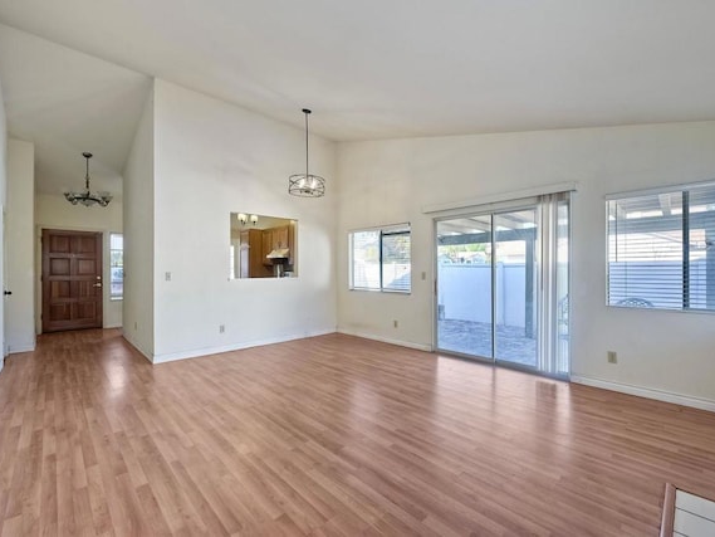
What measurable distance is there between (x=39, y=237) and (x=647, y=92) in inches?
397

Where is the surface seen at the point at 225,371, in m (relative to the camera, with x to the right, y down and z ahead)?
(-1.61, 1.26, 4.35)

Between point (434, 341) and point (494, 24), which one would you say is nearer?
point (494, 24)

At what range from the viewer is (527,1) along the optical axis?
6.60 feet

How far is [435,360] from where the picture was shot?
4843 mm

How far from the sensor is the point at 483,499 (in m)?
1.91

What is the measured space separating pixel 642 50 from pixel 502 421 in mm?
2764

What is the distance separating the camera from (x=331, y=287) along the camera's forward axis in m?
6.87

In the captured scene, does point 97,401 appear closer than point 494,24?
No

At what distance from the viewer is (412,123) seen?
4.71m

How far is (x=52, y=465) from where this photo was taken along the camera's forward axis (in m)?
2.30

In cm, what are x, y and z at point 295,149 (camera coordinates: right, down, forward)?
(-109, -211, 628)

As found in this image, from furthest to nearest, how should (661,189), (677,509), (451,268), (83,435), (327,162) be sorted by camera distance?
(327,162), (451,268), (661,189), (83,435), (677,509)

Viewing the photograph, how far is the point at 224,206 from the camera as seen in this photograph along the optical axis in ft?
17.8

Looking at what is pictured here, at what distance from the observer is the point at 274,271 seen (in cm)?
629

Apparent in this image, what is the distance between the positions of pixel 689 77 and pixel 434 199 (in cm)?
315

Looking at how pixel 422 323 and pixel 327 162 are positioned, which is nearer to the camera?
pixel 422 323

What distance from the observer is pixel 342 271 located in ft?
22.5

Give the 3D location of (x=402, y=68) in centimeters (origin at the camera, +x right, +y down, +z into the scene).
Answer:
(40, -178, 314)

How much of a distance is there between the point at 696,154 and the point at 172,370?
19.6ft

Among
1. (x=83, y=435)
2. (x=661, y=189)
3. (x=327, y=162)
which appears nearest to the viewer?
(x=83, y=435)

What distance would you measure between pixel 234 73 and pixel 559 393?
507 cm

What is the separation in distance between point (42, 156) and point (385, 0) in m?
7.02
